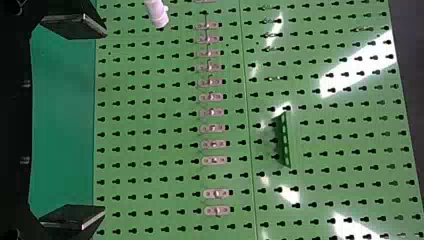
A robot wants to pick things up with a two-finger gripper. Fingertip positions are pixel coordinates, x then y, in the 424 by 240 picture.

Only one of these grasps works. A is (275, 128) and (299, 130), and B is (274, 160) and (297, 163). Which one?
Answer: A

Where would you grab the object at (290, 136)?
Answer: [[277, 139], [299, 138]]

